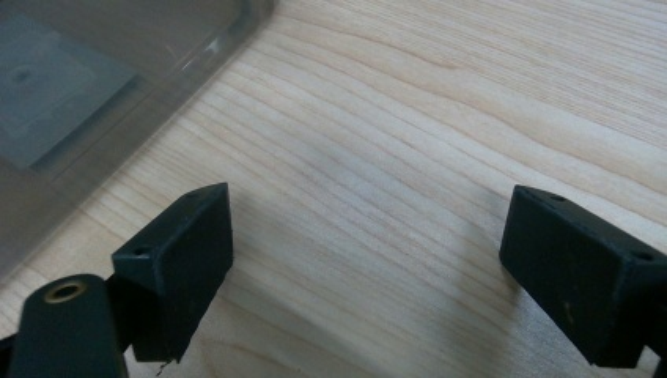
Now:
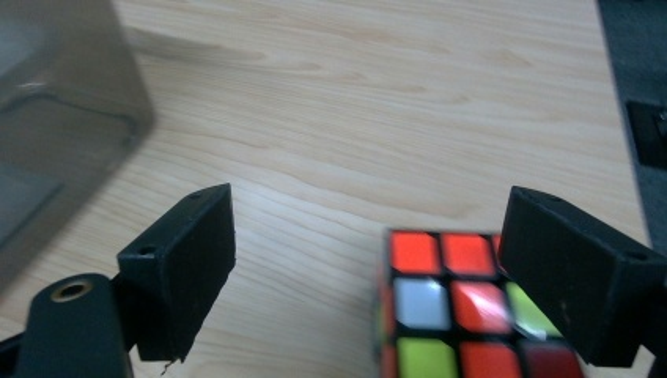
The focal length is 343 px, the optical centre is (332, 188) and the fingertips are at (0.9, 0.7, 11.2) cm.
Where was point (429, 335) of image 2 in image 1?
out of view
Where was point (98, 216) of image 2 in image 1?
[188, 136]
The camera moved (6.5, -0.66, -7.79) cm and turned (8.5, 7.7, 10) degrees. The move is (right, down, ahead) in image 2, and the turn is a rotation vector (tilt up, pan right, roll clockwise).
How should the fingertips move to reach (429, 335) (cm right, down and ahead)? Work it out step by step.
Same point in image 1: out of view, so can't triangulate
Estimated depth ~ 10.3 cm
Right of the camera = (x - centre x) * depth / focal length = (429 - 332) * 10.3 / 343 = 2.9 cm
Down from the camera = (y - centre y) * depth / focal length = (335 - 188) * 10.3 / 343 = 4.4 cm
Offset = (right, down, depth) - fingertips = (2.9, 4.4, 10.3) - (0.9, 0.7, 11.2) = (2.0, 3.7, -0.9) cm
Is that point where the fingertips would close? no
